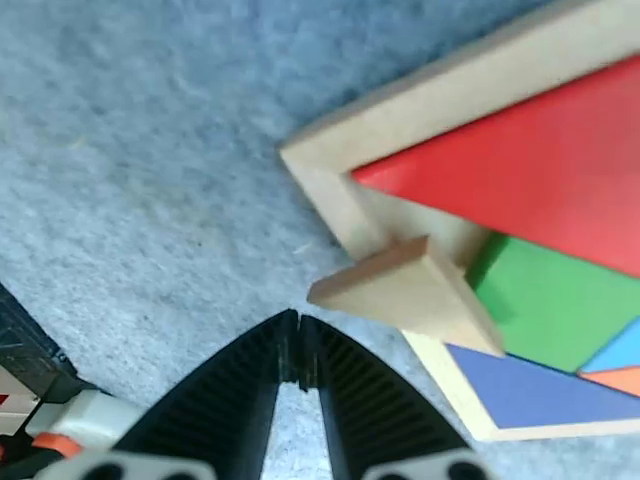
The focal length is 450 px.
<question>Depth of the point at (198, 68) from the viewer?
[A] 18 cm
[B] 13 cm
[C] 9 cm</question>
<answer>C</answer>
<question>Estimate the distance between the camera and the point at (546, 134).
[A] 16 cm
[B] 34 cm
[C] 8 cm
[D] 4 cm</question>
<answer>C</answer>
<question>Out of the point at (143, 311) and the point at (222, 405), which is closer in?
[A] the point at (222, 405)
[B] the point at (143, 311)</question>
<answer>A</answer>
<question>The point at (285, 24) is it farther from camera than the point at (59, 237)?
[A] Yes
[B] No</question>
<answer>B</answer>
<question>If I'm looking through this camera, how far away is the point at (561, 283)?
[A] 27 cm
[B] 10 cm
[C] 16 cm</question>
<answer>B</answer>
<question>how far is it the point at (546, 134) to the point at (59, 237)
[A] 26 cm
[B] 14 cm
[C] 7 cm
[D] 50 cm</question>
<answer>B</answer>
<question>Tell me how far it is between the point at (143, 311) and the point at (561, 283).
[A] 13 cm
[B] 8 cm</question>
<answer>A</answer>
